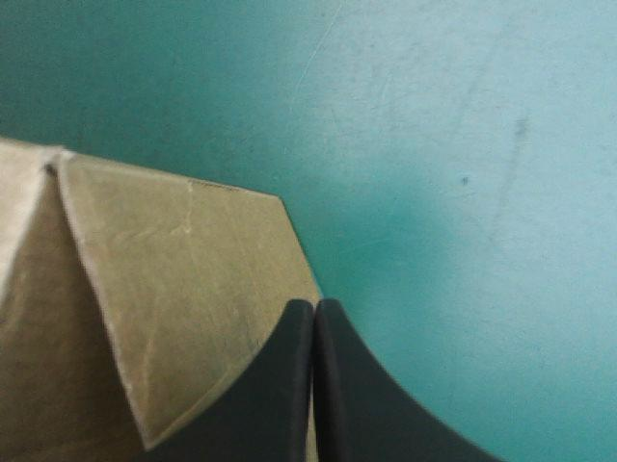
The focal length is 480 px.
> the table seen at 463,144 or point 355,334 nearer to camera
point 355,334
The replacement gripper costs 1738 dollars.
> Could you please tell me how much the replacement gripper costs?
The replacement gripper costs 1738 dollars.
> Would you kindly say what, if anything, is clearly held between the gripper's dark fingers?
Nothing clearly held
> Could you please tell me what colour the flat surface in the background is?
The flat surface is teal, a blue-green colour.
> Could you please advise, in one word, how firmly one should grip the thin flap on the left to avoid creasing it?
Gently
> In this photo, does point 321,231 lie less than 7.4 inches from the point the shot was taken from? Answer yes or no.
no
